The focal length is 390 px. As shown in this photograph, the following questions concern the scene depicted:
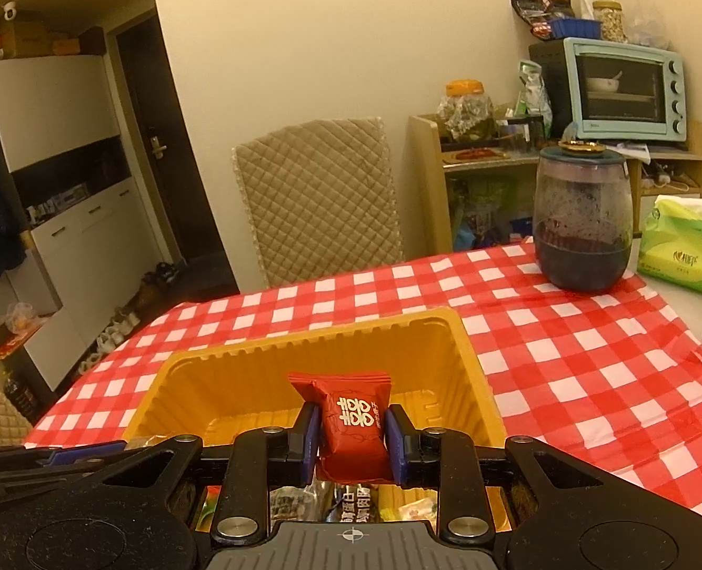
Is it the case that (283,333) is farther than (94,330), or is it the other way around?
(94,330)

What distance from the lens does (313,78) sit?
1155mm

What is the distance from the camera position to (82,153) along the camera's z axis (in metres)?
2.24

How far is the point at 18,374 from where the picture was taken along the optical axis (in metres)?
1.56

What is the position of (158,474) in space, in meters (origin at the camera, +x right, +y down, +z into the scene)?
(-0.045, 0.043, 0.076)

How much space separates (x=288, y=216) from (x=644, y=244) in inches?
35.89

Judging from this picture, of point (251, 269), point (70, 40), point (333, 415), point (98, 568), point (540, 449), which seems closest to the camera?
point (98, 568)

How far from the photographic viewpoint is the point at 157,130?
2.73 m

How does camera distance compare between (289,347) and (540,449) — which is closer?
(540,449)

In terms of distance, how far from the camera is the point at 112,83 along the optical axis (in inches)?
94.00

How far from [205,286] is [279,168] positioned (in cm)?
187.1

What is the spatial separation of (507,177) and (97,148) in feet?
9.10

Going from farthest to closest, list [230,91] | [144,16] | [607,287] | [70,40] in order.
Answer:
[144,16]
[70,40]
[230,91]
[607,287]

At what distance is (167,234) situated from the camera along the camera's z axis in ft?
9.95

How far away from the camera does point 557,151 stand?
1.299ft

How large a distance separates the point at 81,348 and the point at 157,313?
2.073 ft

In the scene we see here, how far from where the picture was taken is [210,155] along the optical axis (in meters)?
1.27

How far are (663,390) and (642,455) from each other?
0.08m

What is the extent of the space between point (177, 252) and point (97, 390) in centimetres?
297.0

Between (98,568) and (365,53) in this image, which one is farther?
(365,53)

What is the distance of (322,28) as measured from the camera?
3.553ft

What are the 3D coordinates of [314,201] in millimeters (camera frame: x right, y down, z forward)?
(-104, -240, 1103)

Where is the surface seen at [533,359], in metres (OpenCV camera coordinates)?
(0.171, 0.068, 0.337)
